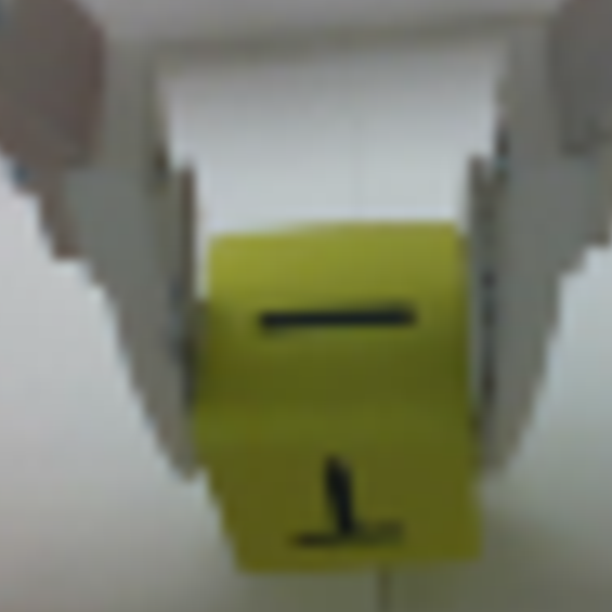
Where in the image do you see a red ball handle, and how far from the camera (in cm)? I can't tell, because I don't see any red ball handle.
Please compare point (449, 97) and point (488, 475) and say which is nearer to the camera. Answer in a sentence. Point (488, 475) sits closer.
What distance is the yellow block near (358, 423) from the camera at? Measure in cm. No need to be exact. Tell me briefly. Roughly 17 cm from the viewpoint.
